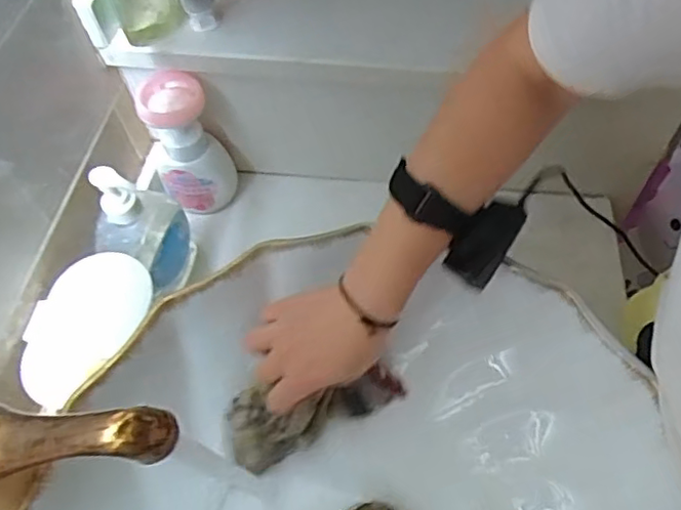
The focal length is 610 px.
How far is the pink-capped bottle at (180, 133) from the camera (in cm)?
66.3
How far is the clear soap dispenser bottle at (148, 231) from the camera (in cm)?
59.0
